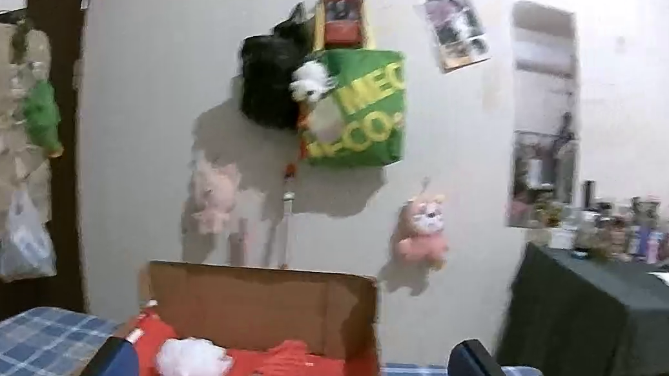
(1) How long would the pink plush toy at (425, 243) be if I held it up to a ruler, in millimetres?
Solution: I make the pink plush toy at (425, 243) about 231 millimetres.
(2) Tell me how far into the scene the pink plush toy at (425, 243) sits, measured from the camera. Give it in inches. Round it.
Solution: The depth is 51 inches.
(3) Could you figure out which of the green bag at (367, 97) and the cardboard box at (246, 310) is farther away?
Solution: Farther: the green bag
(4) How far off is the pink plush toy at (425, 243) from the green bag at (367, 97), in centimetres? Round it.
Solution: About 52 centimetres, straight-line.
